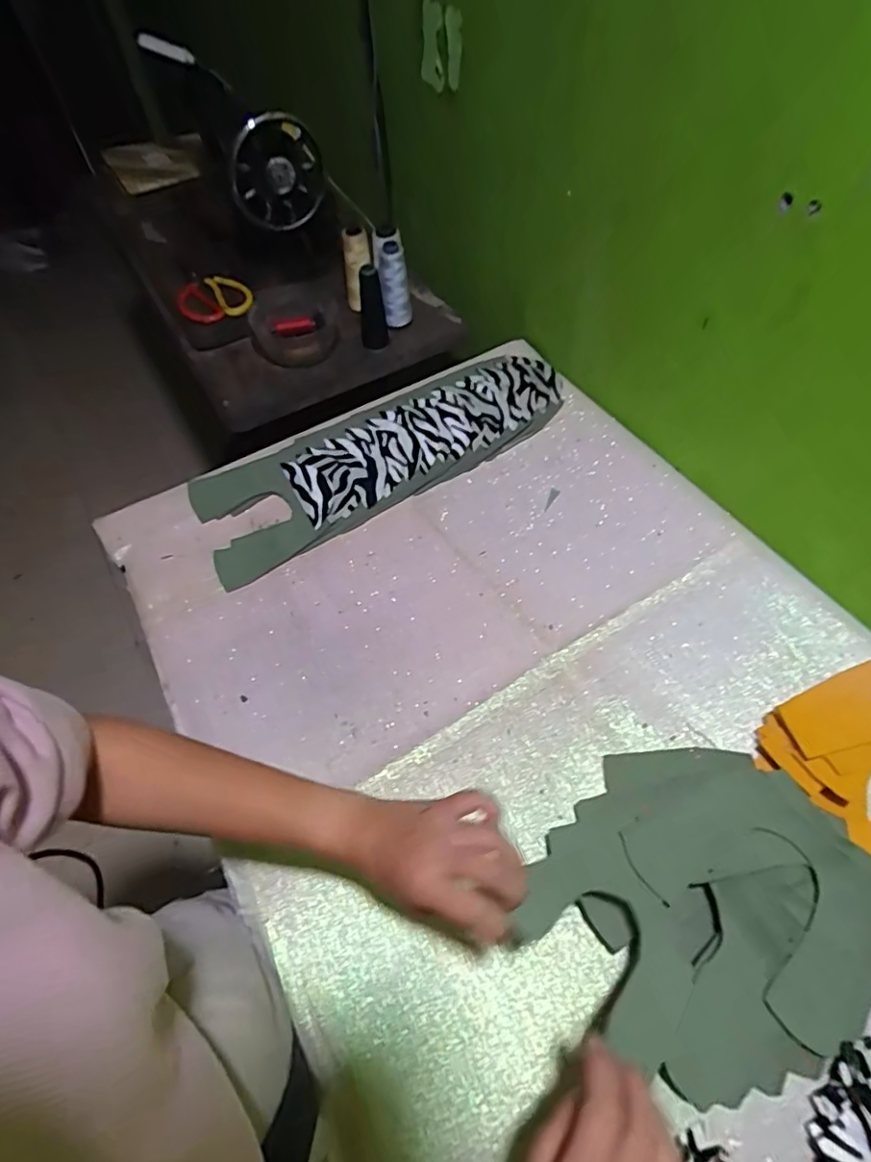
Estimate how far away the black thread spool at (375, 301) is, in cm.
81.9
